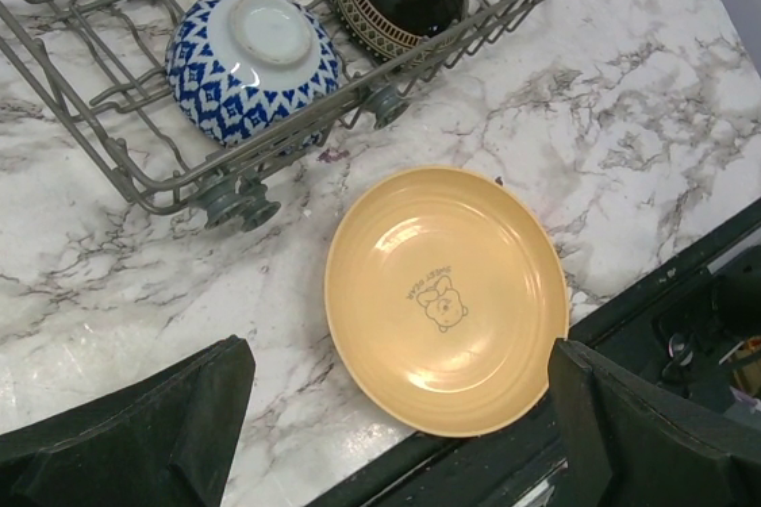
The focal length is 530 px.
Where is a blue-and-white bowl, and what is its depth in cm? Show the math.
Position in the image: (252, 57)
Opposite edges: (175, 95), (315, 17)
Size in pixels = √((315 - 175)² + (95 - 17)²) = 160 px
Real size ≈ 10.5 cm
Depth = focal length × real size / size in pixels = 530 × 10.5 / 160 = 34.8 cm
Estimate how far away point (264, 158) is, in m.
0.31
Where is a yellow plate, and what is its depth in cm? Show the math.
Position in the image: (448, 310)
Opposite edges: (386, 181), (508, 424)
Size in pixels = √((508 - 386)² + (424 - 181)²) = 272 px
Real size ≈ 19.6 cm
Depth = focal length × real size / size in pixels = 530 × 19.6 / 272 = 38.2 cm
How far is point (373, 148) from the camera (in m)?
0.41
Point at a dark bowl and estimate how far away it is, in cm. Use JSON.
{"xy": [396, 2], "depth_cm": 38.1}
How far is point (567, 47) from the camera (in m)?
0.53
